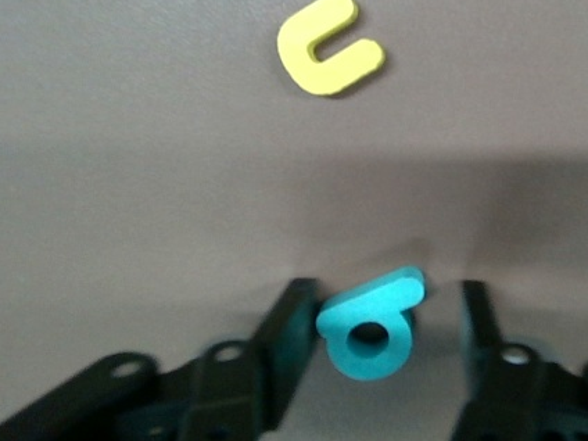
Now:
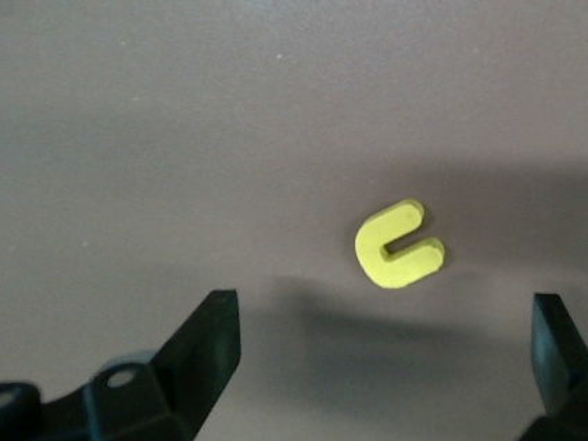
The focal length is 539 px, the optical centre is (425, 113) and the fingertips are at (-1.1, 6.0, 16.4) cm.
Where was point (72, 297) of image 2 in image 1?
out of view
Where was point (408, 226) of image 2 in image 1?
[340, 18]
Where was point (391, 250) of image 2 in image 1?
[321, 53]
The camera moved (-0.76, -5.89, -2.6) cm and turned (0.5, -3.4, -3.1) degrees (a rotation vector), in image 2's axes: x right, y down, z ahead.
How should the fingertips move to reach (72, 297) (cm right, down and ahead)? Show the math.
Match in image 1: out of view, so can't triangulate
Estimated depth ≈ 18.1 cm
Right of the camera ≈ -12.0 cm
Down from the camera ≈ 6.3 cm
Offset = (right, down, depth) - fingertips = (-12.0, 6.3, 18.1) - (-1.1, 6.0, 16.4) = (-10.9, 0.3, 1.7) cm
Is that point where the fingertips would close? no
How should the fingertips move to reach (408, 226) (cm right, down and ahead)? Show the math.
Match in image 1: (340, 18)
Lens distortion: small
Without the rotation = (340, 18) rotated by (-0.5, 3.4, 3.1) degrees = (378, 20)
Parallax in y = 20 - 226 = -206 px
Pixels from centre = 20 - 113 = -93 px
Depth = (focal length × move down - pixels from centre × move ahead) / parallax = (539 × (-5.89) - (-93) × (-2.6)) / (-206) = (-3174.71 - 241.8) / (-206) = -3416.51 / (-206) = 16.6 cm
Right of the camera = (x - centre x) × depth / focal length = (408 - 425) × 16.6 / 539 = -0.5 cm
Down from the camera = (y - centre y) × depth / focal length = (226 - 113) × 16.6 / 539 = 3.5 cm
Offset = (right, down, depth) - fingertips = (-0.5, 3.5, 16.6) - (-1.1, 6.0, 16.4) = (0.6, -2.5, 0.2) cm
Is that point where the fingertips would close? no
